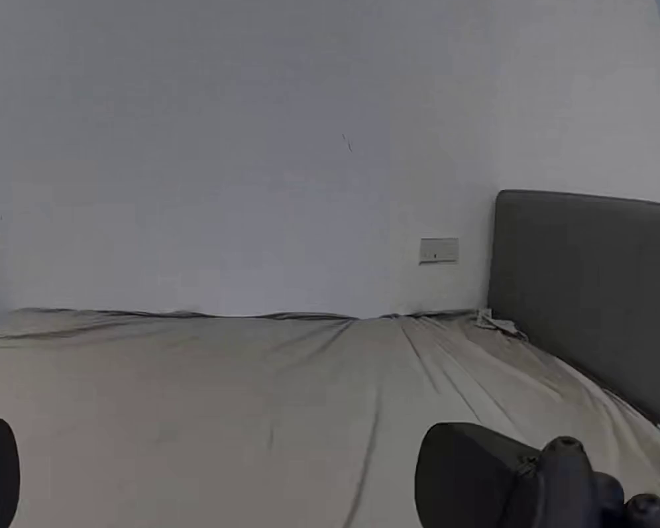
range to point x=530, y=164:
145.1 centimeters.
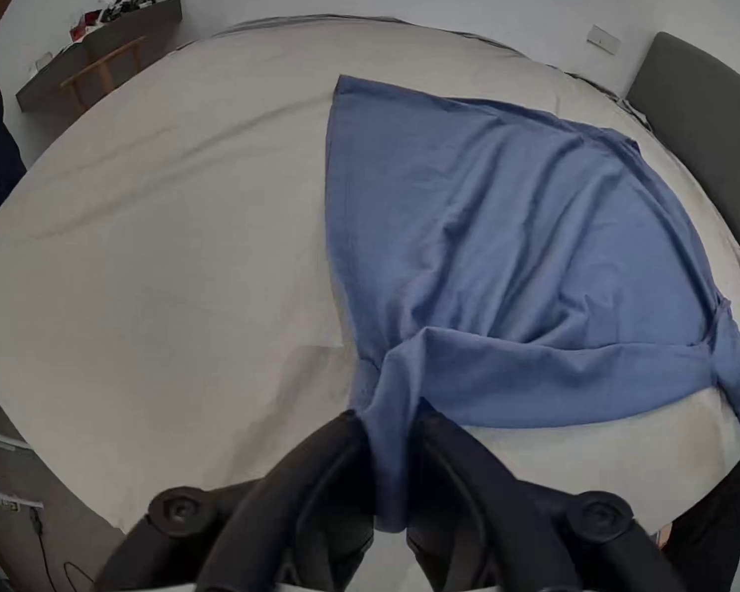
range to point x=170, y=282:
18.4 centimeters.
